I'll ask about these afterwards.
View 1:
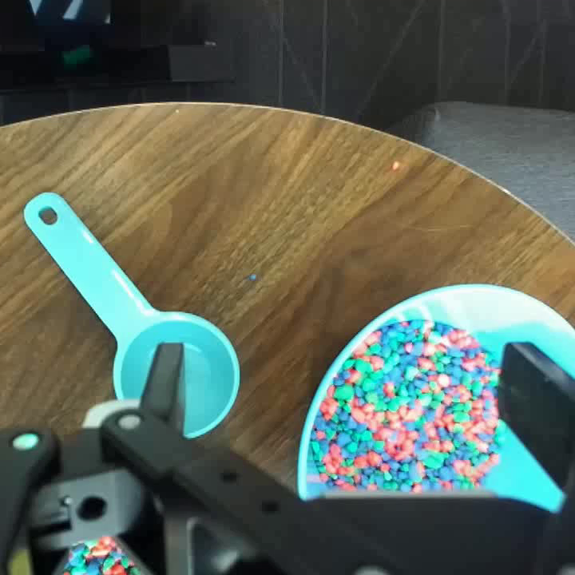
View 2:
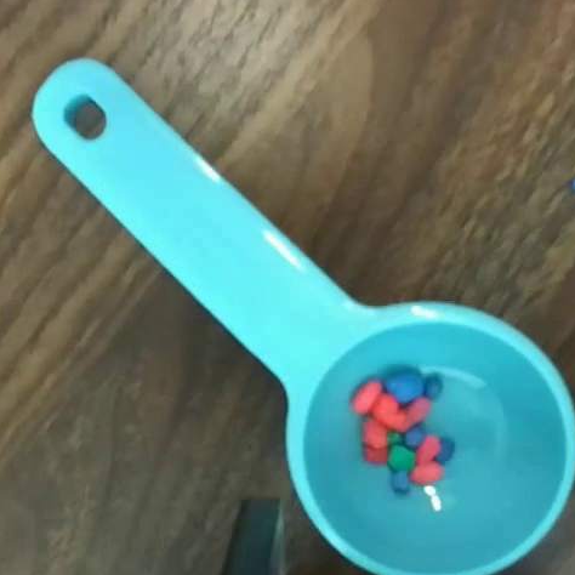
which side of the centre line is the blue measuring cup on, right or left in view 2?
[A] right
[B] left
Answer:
A
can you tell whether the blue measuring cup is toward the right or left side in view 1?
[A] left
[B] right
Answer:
A
